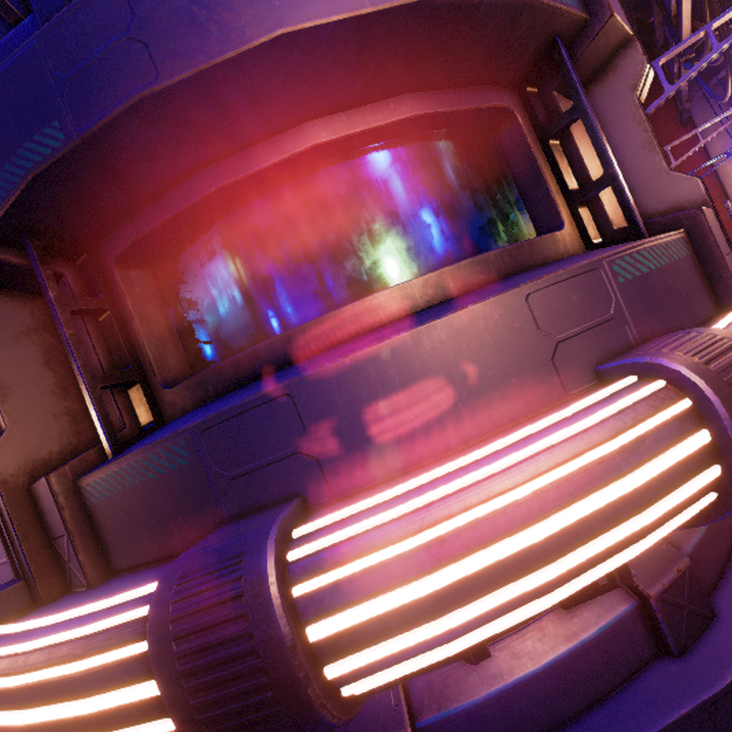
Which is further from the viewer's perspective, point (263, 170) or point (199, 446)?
point (263, 170)

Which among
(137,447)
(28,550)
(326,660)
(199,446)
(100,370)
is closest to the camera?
(326,660)

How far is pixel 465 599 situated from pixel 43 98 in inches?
133

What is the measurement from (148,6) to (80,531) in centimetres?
302

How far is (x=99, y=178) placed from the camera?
2777 millimetres

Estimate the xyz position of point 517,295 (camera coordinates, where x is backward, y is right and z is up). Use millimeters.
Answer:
(-2312, 810, 373)

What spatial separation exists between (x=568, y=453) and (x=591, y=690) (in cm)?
171

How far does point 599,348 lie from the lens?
93.0 inches

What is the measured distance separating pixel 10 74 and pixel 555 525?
371 centimetres

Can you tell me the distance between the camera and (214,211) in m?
3.14

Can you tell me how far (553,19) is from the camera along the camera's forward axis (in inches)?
119

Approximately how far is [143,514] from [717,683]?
3.29 m

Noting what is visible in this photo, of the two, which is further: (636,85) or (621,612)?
(636,85)

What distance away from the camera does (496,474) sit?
5.65ft

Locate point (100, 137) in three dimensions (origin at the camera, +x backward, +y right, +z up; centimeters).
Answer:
(-254, -147, 127)

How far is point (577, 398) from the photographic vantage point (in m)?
2.21

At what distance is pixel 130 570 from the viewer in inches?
107

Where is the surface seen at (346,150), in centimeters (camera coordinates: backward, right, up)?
(-303, -13, 147)

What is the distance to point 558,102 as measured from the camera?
3486mm

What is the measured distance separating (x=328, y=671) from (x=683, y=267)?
315 cm

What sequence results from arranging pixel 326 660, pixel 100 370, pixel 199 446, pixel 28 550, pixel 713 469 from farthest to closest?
pixel 100 370 > pixel 28 550 > pixel 199 446 > pixel 713 469 > pixel 326 660

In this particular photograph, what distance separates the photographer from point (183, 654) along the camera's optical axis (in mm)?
1598

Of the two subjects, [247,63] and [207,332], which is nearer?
[247,63]
